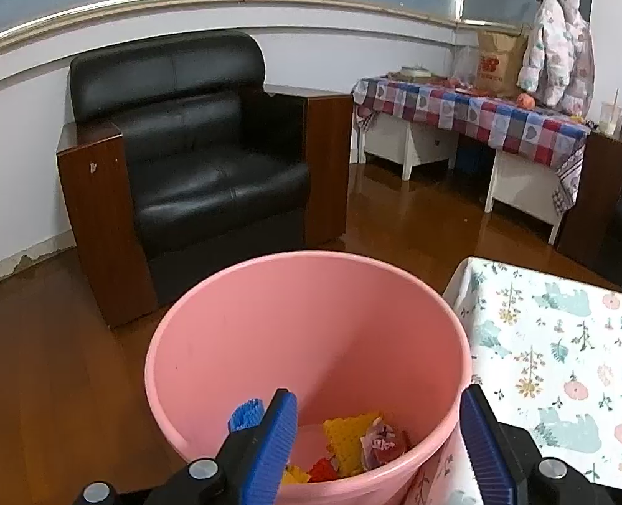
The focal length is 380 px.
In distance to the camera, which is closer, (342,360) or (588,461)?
(588,461)

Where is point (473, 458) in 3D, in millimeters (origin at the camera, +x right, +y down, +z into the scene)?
(44, 57, 88)

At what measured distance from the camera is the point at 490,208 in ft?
5.445

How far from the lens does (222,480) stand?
0.241 feet

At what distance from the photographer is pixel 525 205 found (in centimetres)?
149.2

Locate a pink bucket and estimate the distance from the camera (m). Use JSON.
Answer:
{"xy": [251, 335], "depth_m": 0.349}

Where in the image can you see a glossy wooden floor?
[34,358]

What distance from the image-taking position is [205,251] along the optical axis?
1102mm

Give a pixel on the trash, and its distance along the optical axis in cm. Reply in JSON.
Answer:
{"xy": [352, 443], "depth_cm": 32.8}

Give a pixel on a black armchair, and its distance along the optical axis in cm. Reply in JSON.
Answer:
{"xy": [203, 153], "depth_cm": 127.2}

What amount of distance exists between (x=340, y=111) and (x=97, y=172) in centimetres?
73.3

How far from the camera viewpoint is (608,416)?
0.207 metres

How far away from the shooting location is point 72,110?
122.9cm

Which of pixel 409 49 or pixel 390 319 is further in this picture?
pixel 409 49

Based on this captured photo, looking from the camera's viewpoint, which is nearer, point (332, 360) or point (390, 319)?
point (390, 319)

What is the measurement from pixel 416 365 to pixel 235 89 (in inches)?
56.30

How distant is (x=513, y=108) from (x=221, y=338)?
60.37 inches

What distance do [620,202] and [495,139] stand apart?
60.5 centimetres

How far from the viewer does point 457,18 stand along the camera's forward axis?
2.129m

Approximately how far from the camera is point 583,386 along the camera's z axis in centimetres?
23.6

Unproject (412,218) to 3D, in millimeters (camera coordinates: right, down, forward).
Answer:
(433, -152, 1609)
